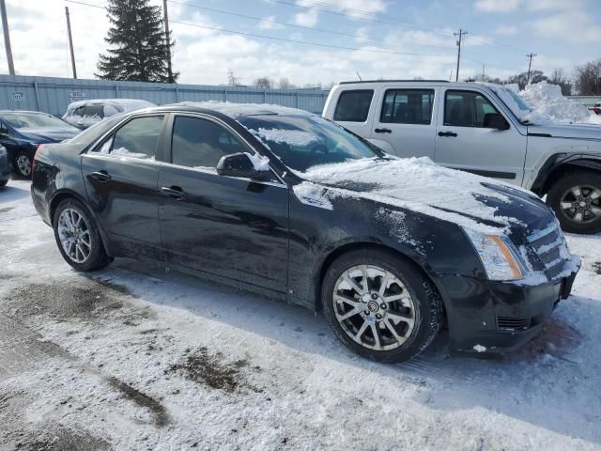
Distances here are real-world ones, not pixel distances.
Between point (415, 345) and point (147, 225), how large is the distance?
237 cm

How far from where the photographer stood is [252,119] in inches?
145

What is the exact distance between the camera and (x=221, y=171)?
3.26 m

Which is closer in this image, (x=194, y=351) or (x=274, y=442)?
(x=274, y=442)

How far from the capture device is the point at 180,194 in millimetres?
3619

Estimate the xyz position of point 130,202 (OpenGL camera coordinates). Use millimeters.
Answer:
(-1456, 197, -3961)

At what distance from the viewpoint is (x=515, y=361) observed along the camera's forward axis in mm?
2939

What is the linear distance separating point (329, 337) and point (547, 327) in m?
1.58

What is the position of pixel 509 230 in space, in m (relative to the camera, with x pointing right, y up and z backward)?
(1.20, -0.03, -2.67)

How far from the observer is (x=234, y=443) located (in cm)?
226

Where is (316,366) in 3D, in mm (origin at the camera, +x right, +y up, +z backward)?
(104, -891, -2922)

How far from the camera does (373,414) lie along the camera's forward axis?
2475 millimetres

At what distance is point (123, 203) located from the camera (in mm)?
4016

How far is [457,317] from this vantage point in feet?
8.69

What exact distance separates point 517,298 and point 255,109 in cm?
259

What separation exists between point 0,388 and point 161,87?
22.9 metres

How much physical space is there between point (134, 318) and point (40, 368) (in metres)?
0.79

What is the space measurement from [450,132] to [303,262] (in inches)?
163

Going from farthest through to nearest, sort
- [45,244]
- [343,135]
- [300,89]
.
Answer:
[300,89], [45,244], [343,135]

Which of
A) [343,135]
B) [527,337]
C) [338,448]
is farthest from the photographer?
[343,135]

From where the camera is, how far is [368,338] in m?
2.96

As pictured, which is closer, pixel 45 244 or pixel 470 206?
pixel 470 206
